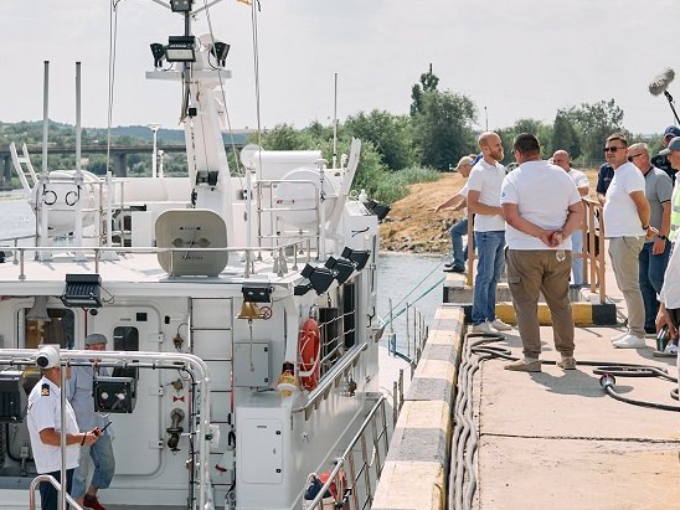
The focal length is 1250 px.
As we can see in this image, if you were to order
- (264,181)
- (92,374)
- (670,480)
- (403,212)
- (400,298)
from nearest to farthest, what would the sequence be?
(670,480) < (92,374) < (264,181) < (400,298) < (403,212)

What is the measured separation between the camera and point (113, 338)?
10899mm

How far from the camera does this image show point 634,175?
10.2 meters

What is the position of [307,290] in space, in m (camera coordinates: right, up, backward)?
(-0.28, -0.30, -10.63)

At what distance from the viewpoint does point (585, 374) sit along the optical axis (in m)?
9.16

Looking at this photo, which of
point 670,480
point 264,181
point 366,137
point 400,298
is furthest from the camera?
point 366,137

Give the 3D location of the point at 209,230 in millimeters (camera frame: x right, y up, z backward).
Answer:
(-1159, 221, -11049)

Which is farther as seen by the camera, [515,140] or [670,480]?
[515,140]

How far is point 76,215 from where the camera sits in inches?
508

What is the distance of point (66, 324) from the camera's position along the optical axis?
11082 millimetres

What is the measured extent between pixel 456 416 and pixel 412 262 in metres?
45.9

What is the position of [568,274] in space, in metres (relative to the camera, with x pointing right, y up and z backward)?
(1.62, -0.14, -8.93)

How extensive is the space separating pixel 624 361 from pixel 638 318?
934 mm

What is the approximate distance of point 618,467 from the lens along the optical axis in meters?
6.68

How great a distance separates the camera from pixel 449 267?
15.6 metres

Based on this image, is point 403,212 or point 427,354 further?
point 403,212

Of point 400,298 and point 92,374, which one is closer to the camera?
point 92,374

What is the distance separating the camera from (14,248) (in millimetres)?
11039

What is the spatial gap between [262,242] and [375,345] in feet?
10.6

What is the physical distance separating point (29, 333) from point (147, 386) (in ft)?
3.95

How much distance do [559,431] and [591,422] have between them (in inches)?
11.8

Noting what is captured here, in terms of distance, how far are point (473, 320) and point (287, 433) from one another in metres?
2.02

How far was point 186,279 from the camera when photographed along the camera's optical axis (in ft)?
34.3
